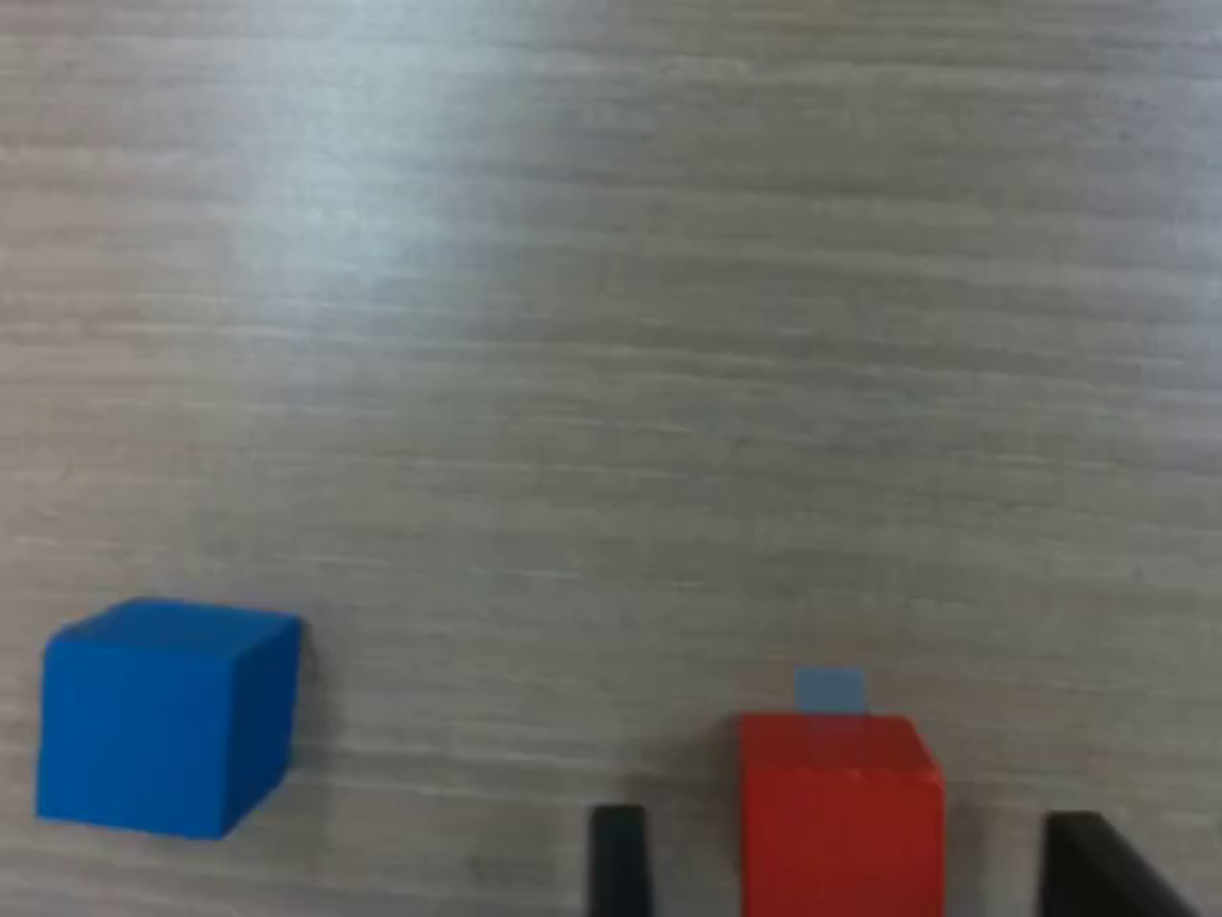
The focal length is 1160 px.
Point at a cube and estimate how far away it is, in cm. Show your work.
Location: (167, 696)
Edge pixels: (43, 706), (290, 729)
Apparent size = √((290 − 43)² + (729 − 706)²) = 248 px
Real size ≈ 3.4 cm
Depth = focal length × real size ÷ apparent size = 1160 × 3.4 ÷ 248 = 15.9 cm
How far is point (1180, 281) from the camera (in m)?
0.165
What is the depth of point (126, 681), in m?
0.151
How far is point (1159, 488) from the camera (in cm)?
16.7
